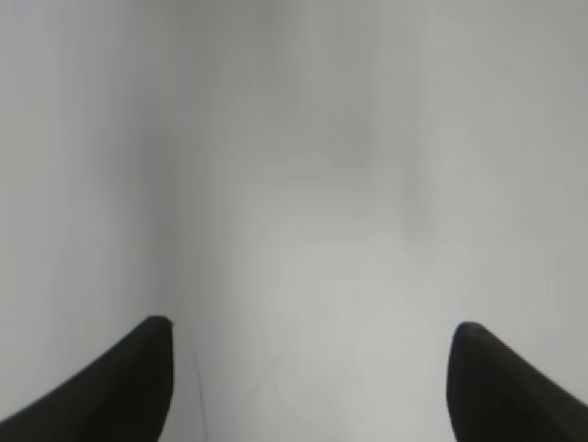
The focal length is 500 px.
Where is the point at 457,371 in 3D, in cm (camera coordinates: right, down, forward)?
(3.7, 3.4, 11.3)

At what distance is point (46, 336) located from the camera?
10.56 inches

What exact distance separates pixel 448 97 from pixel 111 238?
0.181m

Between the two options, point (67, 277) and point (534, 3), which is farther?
point (67, 277)

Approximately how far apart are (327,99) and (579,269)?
149mm

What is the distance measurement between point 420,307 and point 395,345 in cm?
2.3

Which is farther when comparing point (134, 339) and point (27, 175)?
point (27, 175)

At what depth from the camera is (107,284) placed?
0.262m

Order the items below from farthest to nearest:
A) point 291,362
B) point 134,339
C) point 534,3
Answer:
point 291,362 > point 534,3 > point 134,339

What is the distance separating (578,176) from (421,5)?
0.110m

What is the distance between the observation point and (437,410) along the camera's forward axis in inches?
10.25

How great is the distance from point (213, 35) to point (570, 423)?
21.7cm

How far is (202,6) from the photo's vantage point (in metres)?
0.238

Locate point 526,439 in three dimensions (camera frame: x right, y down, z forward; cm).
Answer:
(3.8, 3.6, 8.3)

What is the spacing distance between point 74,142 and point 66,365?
11.7 centimetres

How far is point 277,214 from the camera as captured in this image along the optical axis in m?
0.251

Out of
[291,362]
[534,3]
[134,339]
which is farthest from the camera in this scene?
[291,362]

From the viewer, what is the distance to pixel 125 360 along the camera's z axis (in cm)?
9.6

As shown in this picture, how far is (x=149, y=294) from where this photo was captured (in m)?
0.262

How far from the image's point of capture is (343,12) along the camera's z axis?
0.234 meters

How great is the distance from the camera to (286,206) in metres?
0.250

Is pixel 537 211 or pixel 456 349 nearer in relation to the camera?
pixel 456 349

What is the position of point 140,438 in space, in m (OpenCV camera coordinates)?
(-0.030, 0.043, 0.102)
